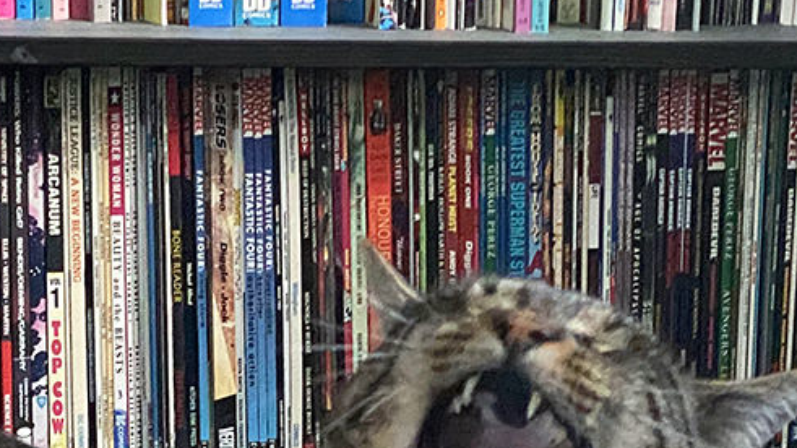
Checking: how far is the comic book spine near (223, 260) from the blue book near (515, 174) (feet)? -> 0.7
